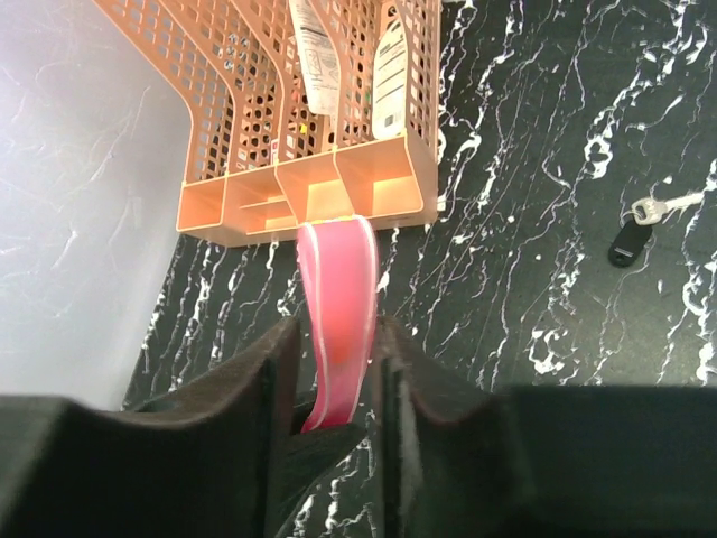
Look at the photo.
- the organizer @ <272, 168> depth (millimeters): 510
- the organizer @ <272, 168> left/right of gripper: left
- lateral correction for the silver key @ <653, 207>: right
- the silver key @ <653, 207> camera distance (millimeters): 384
